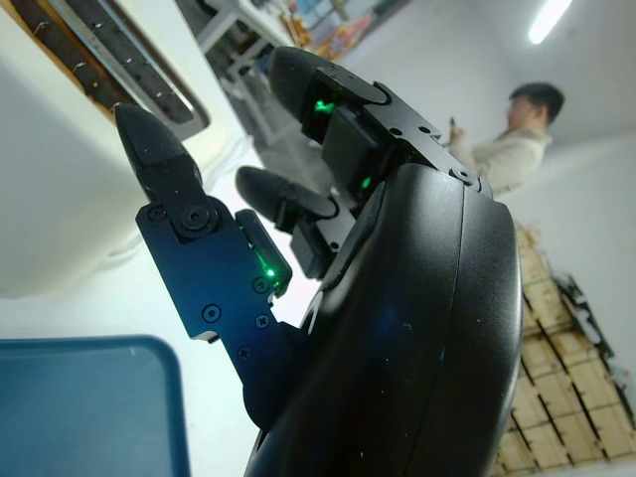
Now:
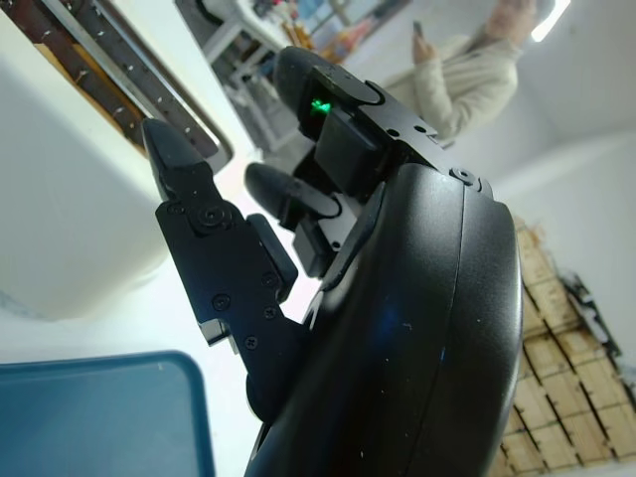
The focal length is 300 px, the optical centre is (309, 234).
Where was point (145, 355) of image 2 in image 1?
[116, 338]
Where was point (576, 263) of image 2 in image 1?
[572, 265]
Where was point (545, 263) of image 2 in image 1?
[539, 264]
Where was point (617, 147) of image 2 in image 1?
[614, 149]
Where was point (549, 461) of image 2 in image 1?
[540, 461]
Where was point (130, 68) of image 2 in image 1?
[98, 25]
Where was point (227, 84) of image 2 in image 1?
[223, 77]
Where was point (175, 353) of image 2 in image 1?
[149, 338]
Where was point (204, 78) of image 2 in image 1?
[195, 62]
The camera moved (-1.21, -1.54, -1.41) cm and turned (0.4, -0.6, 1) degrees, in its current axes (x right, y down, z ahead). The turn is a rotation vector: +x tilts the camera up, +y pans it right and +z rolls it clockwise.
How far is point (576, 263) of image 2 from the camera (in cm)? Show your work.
Match in image 1: (572, 265)
Lens distortion: small
Corrected for the turn = (572, 265) rotated by (-0.4, 0.6, -1) degrees = (578, 263)
Shift in x = 578 - 576 = 2 px, too small to triangulate
Depth ≈ 308.1 cm
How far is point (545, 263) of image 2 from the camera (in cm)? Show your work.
Match in image 1: (539, 264)
Lens distortion: small
Corrected for the turn = (539, 264) rotated by (-0.4, 0.6, -1) degrees = (545, 262)
Shift in y = 262 - 263 = -1 px, too small to triangulate
Depth ≈ 317.3 cm
